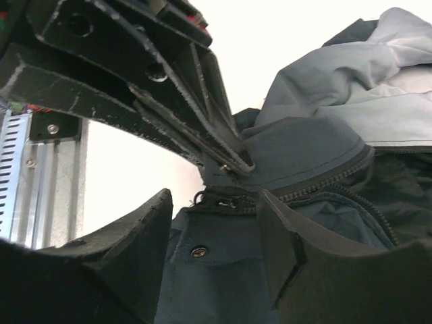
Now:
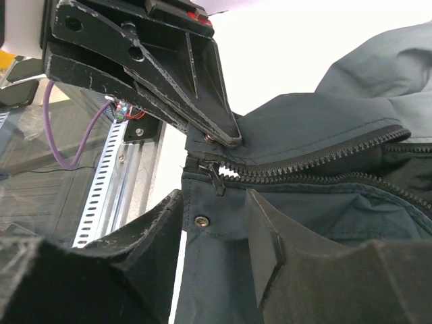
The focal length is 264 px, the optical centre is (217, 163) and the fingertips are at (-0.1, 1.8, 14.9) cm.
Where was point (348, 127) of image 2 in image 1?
[345, 149]
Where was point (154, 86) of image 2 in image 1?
[170, 112]
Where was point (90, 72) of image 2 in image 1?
[79, 91]
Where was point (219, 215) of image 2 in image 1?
[219, 243]
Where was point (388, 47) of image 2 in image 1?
[326, 63]
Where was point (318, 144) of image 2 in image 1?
[323, 167]
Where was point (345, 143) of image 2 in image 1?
[344, 165]
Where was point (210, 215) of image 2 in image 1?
[209, 245]
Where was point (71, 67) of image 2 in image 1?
[50, 83]
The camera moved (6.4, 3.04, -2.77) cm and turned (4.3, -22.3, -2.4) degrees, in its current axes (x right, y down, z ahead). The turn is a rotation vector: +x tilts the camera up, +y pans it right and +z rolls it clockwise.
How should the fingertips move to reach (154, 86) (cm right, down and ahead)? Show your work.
Match in image 1: (170, 112)
Lens distortion: small
Corrected for the turn = (170, 112) rotated by (-4.3, 22.3, 2.4) degrees = (276, 132)
Disparity in x = 276 - 154 = 122 px
Pixels from centre = 276 - 217 = 59 px
Depth = (focal length × move right - pixels from centre × move ahead) / disparity = (264 × 6.4 - 59 × (-2.77)) / 122 = (1689.6 - (-163.43)) / 122 = 1853.03 / 122 = 15.2 cm
Right of the camera = (x - centre x) × depth / focal length = (154 - 217) × 15.2 / 264 = -3.6 cm
Down from the camera = (y - centre y) × depth / focal length = (86 - 163) × 15.2 / 264 = -4.4 cm
From the fingertips = (right, down, depth) - fingertips = (-3.6, -4.4, 15.2) - (-0.1, 1.8, 14.9) = (-3.5, -6.2, 0.3) cm
Between the fingers? no
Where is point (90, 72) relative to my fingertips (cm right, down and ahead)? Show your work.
Match in image 1: (79, 91)
Lens distortion: small
Corrected for the turn = (79, 91) rotated by (-4.3, 22.3, 2.4) degrees = (196, 116)
Disparity in x = 196 - 90 = 106 px
Pixels from centre = 196 - 217 = -21 px
Depth = (focal length × move right - pixels from centre × move ahead) / disparity = (264 × 6.4 - (-21) × (-2.77)) / 106 = (1689.6 - 58.17) / 106 = 1631.43 / 106 = 15.4 cm
Right of the camera = (x - centre x) × depth / focal length = (90 - 217) × 15.4 / 264 = -7.4 cm
Down from the camera = (y - centre y) × depth / focal length = (72 - 163) × 15.4 / 264 = -5.3 cm
From the fingertips = (right, down, depth) - fingertips = (-7.4, -5.3, 15.4) - (-0.1, 1.8, 14.9) = (-7.3, -7.1, 0.5) cm
Between the fingers? no
